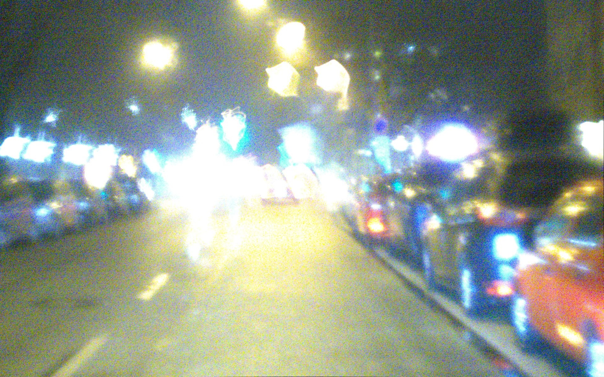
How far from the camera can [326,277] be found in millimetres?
15749

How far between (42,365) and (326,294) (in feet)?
18.3

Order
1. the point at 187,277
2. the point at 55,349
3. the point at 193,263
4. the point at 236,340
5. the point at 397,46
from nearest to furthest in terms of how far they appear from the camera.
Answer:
1. the point at 55,349
2. the point at 236,340
3. the point at 187,277
4. the point at 193,263
5. the point at 397,46

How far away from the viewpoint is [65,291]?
1355 cm

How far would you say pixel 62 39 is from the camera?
40.8 meters

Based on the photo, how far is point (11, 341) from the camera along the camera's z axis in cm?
949

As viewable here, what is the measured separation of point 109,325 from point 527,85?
27.6m

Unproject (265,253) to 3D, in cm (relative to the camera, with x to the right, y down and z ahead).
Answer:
(-65, 126, 1986)

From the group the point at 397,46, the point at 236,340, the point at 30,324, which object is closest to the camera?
the point at 236,340

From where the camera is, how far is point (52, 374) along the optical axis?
8.14 m

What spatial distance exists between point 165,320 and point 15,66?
1189 inches

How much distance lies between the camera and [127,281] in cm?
1475

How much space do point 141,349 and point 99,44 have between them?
3376 cm

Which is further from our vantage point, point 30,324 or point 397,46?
point 397,46

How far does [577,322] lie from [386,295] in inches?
256

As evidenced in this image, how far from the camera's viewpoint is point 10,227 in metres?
20.4

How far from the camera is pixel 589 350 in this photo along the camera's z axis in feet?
20.9

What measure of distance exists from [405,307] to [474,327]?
5.82 ft

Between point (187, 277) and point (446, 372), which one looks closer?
point (446, 372)

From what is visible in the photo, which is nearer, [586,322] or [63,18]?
[586,322]

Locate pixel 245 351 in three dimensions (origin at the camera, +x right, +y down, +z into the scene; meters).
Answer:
(-0.47, 1.42, 9.23)

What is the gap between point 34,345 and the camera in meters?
9.56

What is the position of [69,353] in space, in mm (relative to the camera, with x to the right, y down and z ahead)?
(-1913, 1390, 8928)
